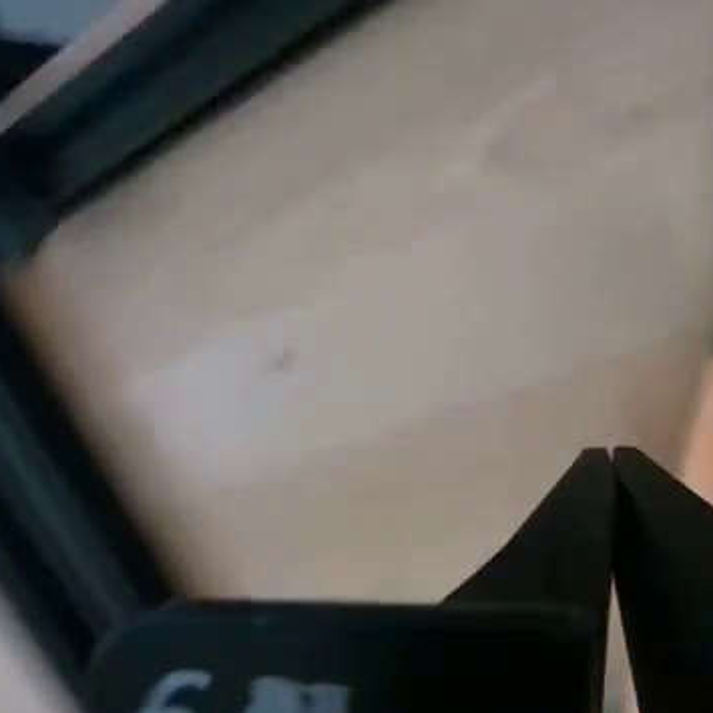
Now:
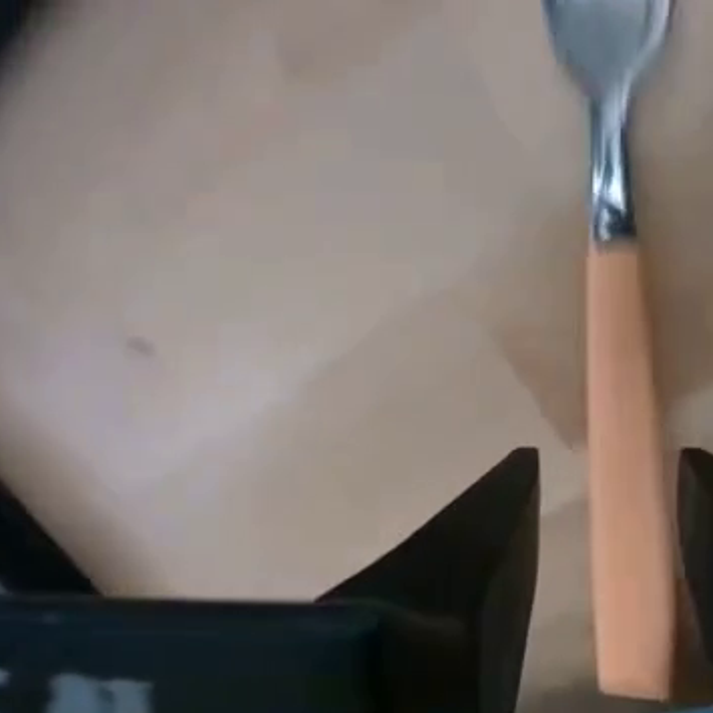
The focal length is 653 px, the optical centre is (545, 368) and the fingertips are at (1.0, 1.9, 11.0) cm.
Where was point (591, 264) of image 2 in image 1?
[710, 373]
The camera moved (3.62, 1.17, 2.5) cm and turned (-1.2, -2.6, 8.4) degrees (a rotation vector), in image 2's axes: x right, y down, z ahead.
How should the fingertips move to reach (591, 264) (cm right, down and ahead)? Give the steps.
In image 1: (710, 373)
Lens distortion: small
Corrected for the turn = (710, 373) rotated by (1.2, 2.6, -8.4) degrees = (740, 333)
Parallax in x = 740 - 591 = 149 px
Pixels from centre = 740 - 545 = 195 px
Depth = (focal length * move right - pixels from centre * move ahead) / parallax = (653 * 3.62 - 195 * 2.5) / 149 = (2363.86 - 487.5) / 149 = 1876.36 / 149 = 12.6 cm
Right of the camera = (x - centre x) * depth / focal length = (591 - 545) * 12.6 / 653 = 0.9 cm
Down from the camera = (y - centre y) * depth / focal length = (264 - 368) * 12.6 / 653 = -2.0 cm
From the fingertips = (right, down, depth) - fingertips = (0.9, -2.0, 12.6) - (1.0, 1.9, 11.0) = (-0.1, -3.9, 1.6) cm
If I closed now, would that point be between the fingertips? no
